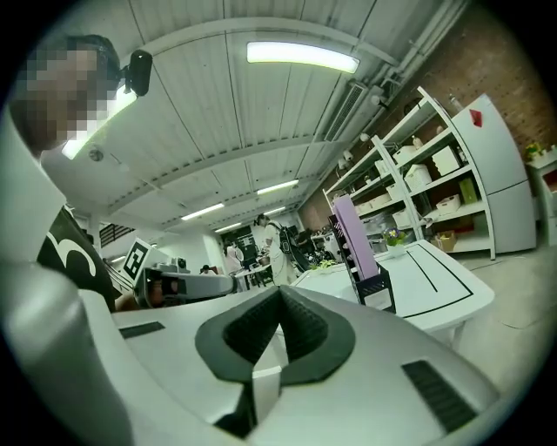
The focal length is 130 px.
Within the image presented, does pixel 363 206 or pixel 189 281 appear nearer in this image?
pixel 189 281

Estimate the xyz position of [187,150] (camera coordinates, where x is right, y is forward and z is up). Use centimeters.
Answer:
(-158.8, 183.0, 121.9)

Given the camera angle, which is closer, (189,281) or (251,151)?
(189,281)

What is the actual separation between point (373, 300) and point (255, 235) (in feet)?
18.133

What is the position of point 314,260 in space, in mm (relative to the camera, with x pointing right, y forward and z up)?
(941, 3381, -1053)

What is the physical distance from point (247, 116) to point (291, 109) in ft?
2.434

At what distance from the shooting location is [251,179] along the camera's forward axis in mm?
3662

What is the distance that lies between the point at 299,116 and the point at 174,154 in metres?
2.306

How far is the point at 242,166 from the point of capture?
292.5 cm

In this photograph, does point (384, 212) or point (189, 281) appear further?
point (384, 212)

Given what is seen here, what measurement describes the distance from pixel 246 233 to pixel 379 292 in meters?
5.851

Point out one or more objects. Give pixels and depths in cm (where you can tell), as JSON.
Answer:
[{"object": "folder", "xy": [352, 233]}, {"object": "holder", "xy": [376, 288], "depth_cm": 25.4}]

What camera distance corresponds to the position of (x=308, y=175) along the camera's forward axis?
4.677 metres

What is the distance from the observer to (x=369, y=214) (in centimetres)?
245.3

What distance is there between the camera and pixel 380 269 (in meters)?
0.282

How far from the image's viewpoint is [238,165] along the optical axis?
2.804 metres

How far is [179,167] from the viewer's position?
210.6 centimetres

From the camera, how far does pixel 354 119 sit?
74.16 inches
